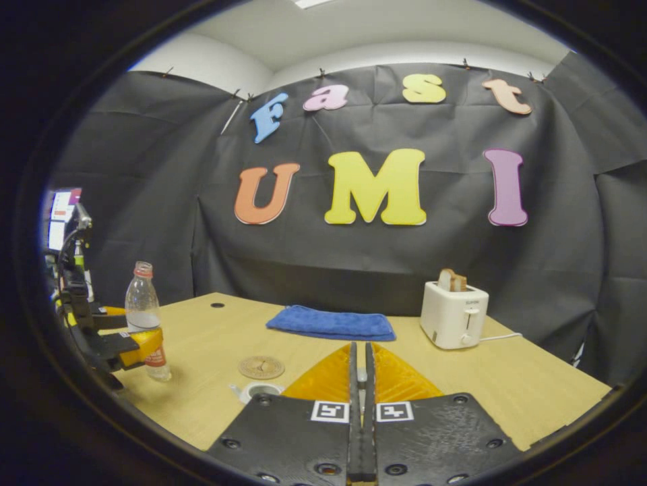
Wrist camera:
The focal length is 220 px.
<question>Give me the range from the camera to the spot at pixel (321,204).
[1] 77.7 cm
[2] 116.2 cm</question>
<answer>1</answer>
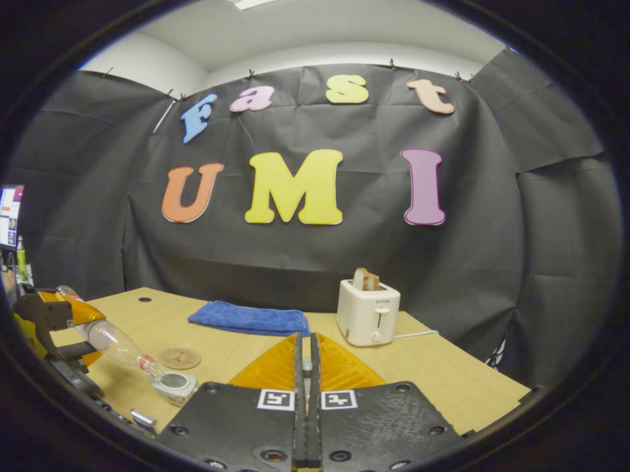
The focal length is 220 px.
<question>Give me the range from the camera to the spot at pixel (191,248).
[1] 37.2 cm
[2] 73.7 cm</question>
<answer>2</answer>
